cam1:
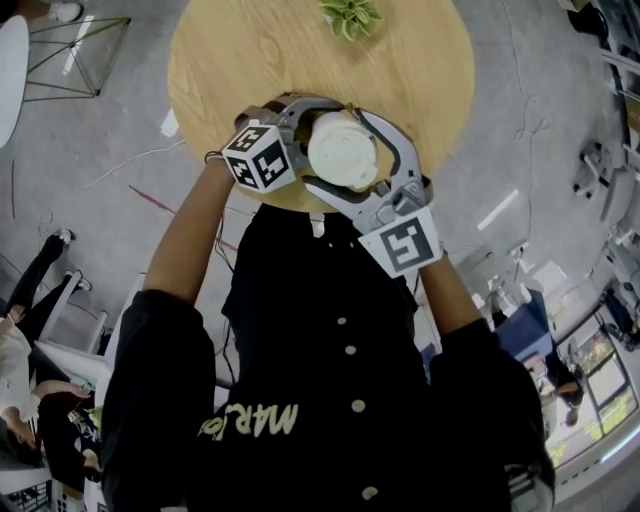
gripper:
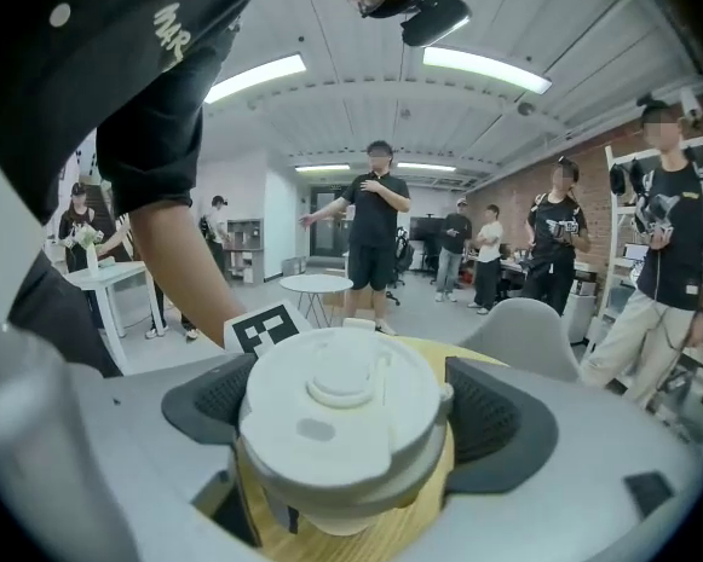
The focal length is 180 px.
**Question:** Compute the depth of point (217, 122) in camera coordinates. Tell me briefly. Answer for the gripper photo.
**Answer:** That's 1.95 m.

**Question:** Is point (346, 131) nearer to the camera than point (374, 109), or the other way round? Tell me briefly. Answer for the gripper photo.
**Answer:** It looks like point (374, 109) is nearer.

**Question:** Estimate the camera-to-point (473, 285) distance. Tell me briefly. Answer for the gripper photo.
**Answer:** 4.10 m or so.

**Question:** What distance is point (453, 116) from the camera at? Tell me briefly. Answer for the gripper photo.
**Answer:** Depth: 1.89 m.

